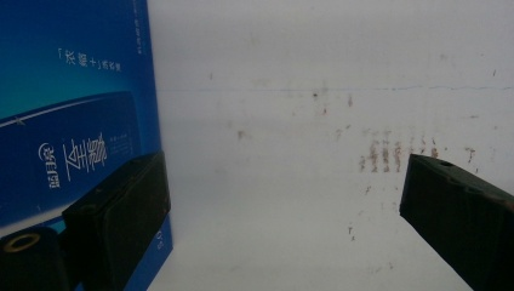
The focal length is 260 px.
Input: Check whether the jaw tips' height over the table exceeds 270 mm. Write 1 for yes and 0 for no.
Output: 0.
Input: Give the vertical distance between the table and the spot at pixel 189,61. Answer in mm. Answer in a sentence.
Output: Measured up from the table, the spot at pixel 189,61 is at 0 mm.
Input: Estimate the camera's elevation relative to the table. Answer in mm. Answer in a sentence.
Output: The camera is 242 mm above the table.
